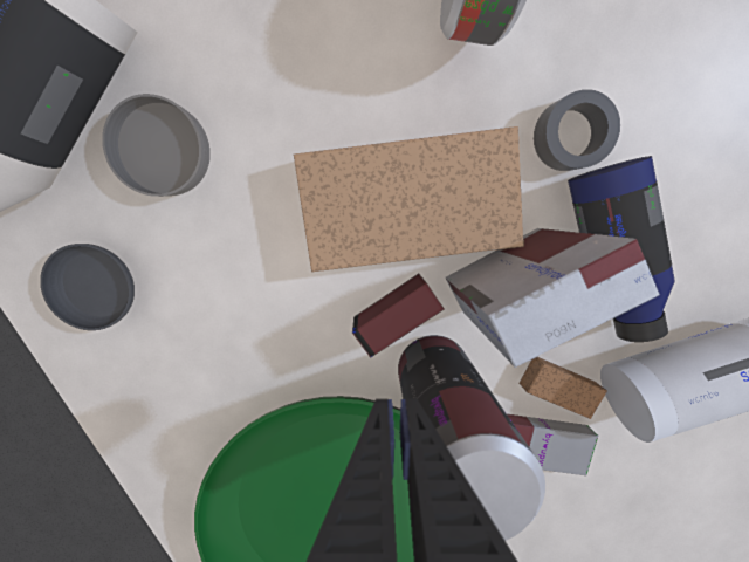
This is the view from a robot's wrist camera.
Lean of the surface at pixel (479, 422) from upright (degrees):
0°
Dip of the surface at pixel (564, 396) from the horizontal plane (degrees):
0°
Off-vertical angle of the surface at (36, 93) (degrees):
43°
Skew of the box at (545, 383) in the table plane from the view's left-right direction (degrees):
24°
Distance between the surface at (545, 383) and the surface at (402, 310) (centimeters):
12.6 centimeters
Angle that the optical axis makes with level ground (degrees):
79°
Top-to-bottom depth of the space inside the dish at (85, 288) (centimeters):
1.0 centimeters
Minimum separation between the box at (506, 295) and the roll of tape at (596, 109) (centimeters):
4.1 centimeters
